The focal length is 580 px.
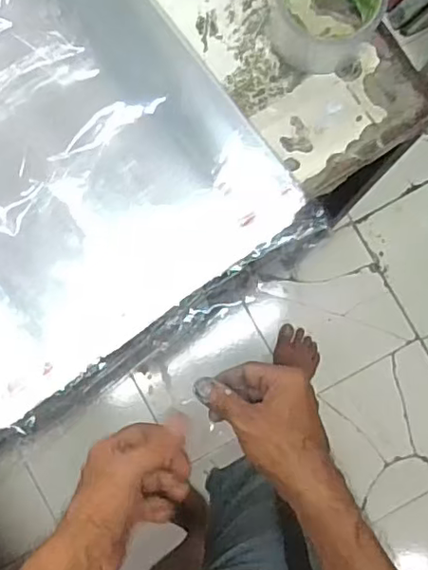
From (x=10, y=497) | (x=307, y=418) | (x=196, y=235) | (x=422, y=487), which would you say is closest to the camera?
(x=307, y=418)

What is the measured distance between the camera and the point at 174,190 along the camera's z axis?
0.472m

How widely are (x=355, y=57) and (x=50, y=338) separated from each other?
0.358 metres

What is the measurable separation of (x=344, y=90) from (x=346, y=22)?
0.202 feet

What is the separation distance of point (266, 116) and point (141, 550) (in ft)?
2.894

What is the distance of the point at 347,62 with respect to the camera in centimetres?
52.9

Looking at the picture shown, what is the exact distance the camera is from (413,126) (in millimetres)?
526

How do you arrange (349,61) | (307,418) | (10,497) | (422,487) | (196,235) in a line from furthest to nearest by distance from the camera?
(422,487) > (10,497) > (349,61) > (196,235) > (307,418)

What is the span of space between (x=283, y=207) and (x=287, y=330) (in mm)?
834

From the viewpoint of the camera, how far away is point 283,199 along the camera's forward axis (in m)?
0.459

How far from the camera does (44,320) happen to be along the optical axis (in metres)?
0.453

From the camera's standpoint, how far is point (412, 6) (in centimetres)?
125.9

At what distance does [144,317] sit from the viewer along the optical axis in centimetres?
46.7

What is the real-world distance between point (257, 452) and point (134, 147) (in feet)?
0.851

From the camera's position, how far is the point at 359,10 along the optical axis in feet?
1.769

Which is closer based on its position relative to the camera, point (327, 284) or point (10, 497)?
point (10, 497)

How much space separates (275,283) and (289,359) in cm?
18.1

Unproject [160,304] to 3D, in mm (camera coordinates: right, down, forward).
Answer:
(-44, 17, 469)

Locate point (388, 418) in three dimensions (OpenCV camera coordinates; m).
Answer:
(0.377, 0.290, 1.250)

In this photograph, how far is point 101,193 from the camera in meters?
0.468

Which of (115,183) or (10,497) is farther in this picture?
(10,497)

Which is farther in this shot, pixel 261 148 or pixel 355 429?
pixel 355 429

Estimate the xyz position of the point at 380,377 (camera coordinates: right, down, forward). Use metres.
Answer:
(0.361, 0.204, 1.265)
